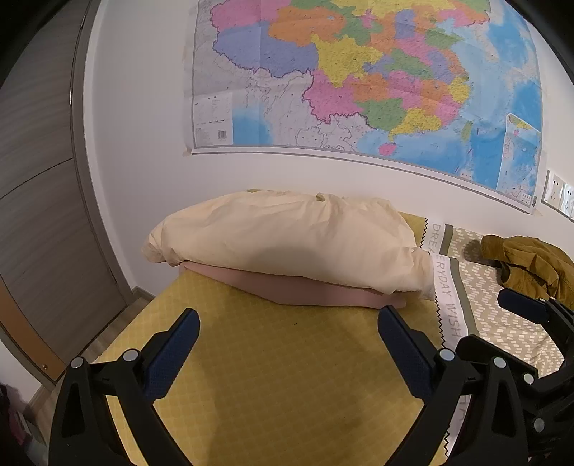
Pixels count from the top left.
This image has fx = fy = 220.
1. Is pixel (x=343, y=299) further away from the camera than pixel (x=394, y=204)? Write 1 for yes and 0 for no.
0
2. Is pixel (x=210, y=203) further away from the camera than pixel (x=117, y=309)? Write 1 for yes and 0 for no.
0
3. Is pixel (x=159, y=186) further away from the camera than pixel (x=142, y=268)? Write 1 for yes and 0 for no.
0
